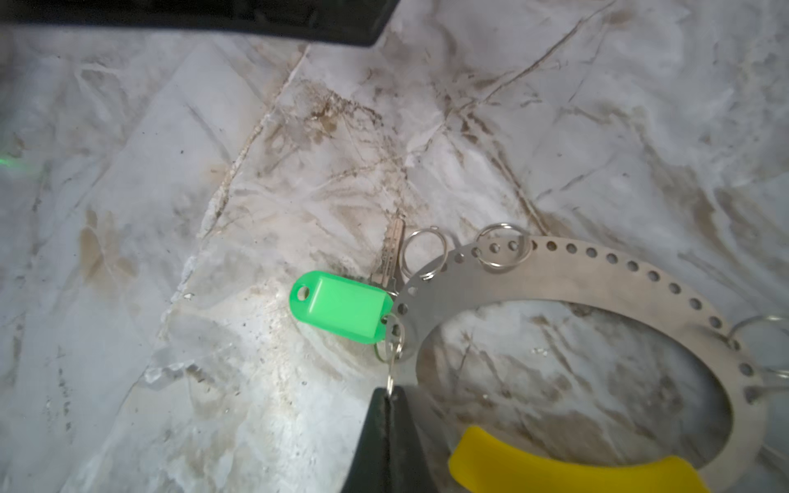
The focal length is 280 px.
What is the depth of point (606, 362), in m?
0.108
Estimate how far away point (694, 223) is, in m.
0.117
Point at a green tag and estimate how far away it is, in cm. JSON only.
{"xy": [335, 303], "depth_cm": 11.8}
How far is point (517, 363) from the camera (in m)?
0.112
